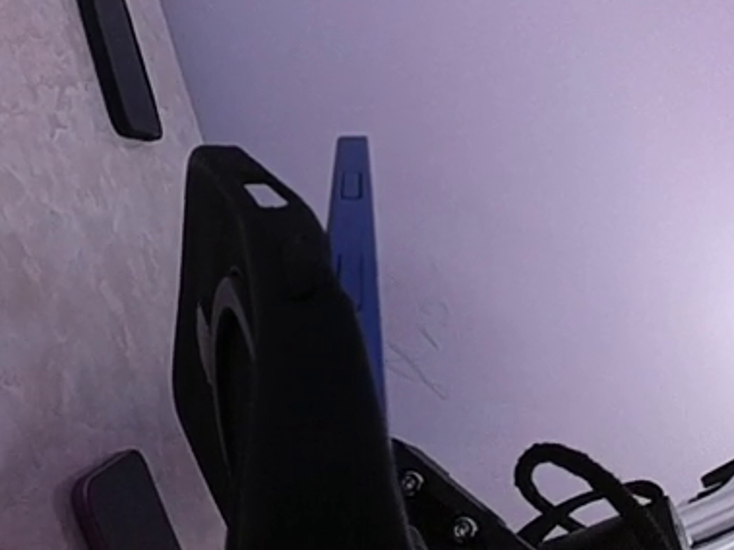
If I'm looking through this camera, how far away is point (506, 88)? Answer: Its depth is about 74.3 centimeters.
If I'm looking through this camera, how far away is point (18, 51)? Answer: Its depth is about 34.2 centimeters.
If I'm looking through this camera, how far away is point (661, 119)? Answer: Its depth is about 73.6 centimeters.
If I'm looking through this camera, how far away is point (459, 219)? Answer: Its depth is about 76.3 centimeters.
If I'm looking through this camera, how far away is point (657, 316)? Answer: Its depth is about 76.2 centimeters.
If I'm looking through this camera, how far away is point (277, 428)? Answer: Its depth is about 7.4 centimeters.
